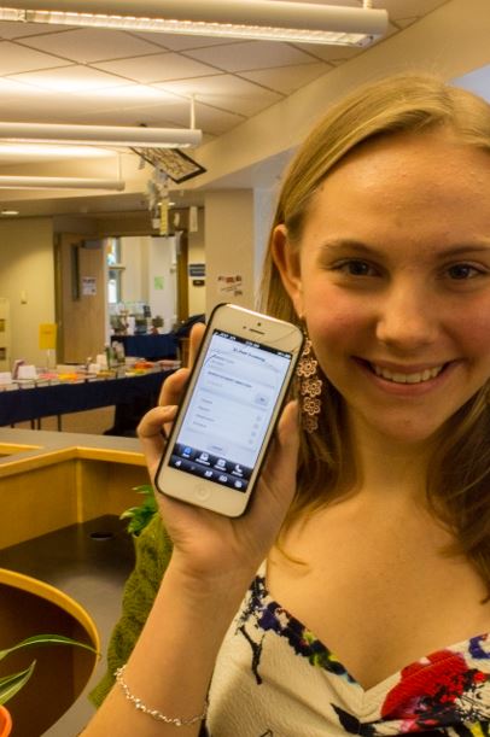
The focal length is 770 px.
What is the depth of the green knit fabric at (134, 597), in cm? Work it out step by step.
Edge pixels: (156, 512), (104, 699)
Actual size ≈ 26.5 cm
Size in pixels = √((156 - 104)² + (699 - 512)²) = 194 px
Depth = focal length · actual size / size in pixels = 770 · 26.5 / 194 = 105.2 cm
